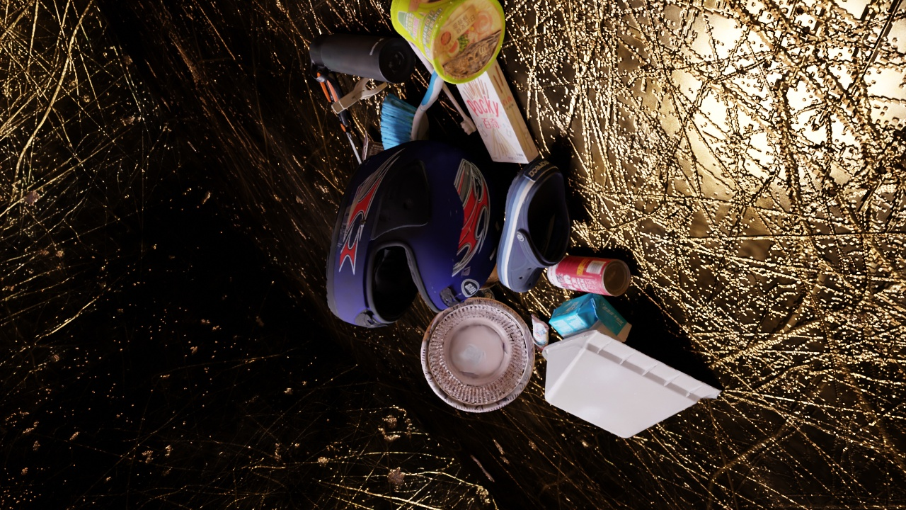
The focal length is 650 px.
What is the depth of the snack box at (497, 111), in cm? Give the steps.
Opposite edges: (482, 73), (524, 164)
Real size parallel to the image plane: about 14.1 cm
Size in pixels = sqrt((524 - 482)^2 + (164 - 73)^2) = 100 px
Depth = focal length * real size / size in pixels = 650 * 14.1 / 100 = 91.7 cm
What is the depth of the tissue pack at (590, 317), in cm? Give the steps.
Opposite edges: (549, 320), (631, 325)
Real size parallel to the image plane: about 13.5 cm
Size in pixels = sqrt((631 - 549)^2 + (325 - 320)^2) = 82 px
Depth = focal length * real size / size in pixels = 650 * 13.5 / 82 = 107.0 cm
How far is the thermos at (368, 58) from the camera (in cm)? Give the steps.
Opposite edges: (309, 52), (415, 62)
Real size parallel to the image plane: about 17.5 cm
Size in pixels = sqrt((415 - 309)^2 + (62 - 52)^2) = 106 px
Depth = focal length * real size / size in pixels = 650 * 17.5 / 106 = 107.3 cm
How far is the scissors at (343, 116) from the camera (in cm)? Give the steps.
Opposite edges: (317, 71), (361, 161)
Real size parallel to the image plane: about 20.8 cm
Size in pixels = sqrt((361 - 317)^2 + (161 - 71)^2) = 100 px
Depth = focal length * real size / size in pixels = 650 * 20.8 / 100 = 135.2 cm
